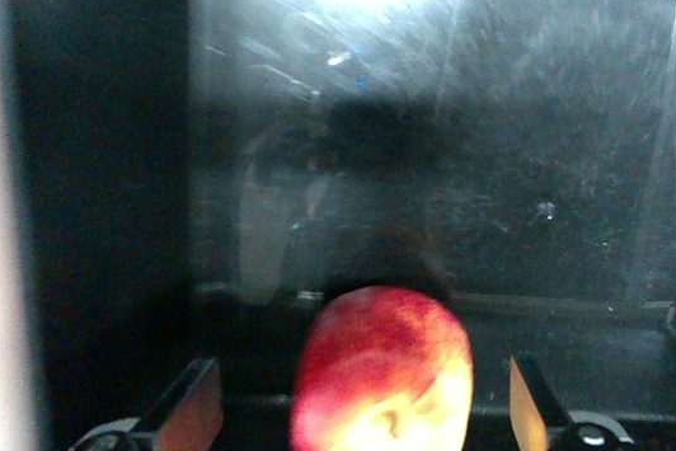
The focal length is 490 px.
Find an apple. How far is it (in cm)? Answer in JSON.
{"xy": [385, 374], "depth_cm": 17.2}
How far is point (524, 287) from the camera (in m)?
0.233
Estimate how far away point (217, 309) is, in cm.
22.6
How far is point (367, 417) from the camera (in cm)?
17.0
